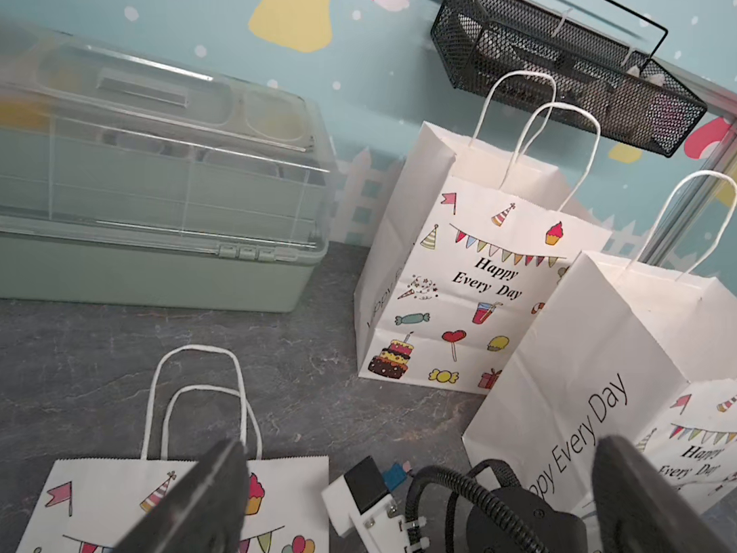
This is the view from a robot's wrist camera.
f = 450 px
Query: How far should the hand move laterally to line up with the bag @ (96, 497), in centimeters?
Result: 25.6 to the left
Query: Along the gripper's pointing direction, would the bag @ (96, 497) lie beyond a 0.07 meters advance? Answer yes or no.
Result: Yes.
